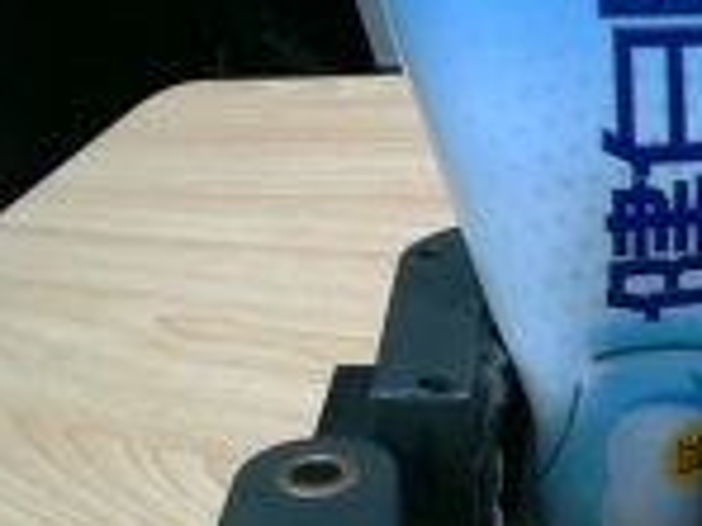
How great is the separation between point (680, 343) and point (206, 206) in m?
0.39

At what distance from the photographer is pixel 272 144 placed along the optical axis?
48.6 centimetres

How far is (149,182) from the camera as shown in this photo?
49.9 centimetres

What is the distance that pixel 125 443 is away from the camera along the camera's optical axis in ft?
1.12

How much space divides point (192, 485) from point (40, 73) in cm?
132.2

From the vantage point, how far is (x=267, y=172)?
1.527 feet

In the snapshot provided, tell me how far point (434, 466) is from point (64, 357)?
338mm

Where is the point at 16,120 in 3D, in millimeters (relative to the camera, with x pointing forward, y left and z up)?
(1522, 457, 200)

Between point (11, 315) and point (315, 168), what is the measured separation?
135 mm

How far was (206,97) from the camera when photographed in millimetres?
567

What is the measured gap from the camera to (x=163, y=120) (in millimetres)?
557

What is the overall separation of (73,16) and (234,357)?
1304 mm

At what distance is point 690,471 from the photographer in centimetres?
8.0

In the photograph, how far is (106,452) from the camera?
339mm

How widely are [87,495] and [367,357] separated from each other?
9.3cm

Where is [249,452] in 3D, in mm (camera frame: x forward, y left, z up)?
(313, 28, -56)

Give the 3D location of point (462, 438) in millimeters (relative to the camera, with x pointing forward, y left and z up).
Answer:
(75, -8, -13)

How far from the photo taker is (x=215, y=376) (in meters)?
0.35
